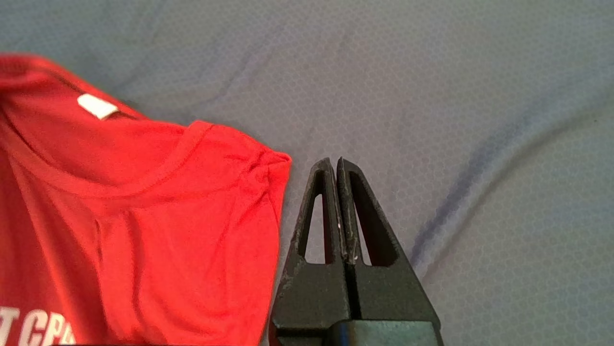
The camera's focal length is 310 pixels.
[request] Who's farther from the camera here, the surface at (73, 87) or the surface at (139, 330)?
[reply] The surface at (73, 87)
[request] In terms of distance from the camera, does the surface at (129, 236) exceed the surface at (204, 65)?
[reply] No
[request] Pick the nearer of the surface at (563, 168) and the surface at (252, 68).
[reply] The surface at (563, 168)
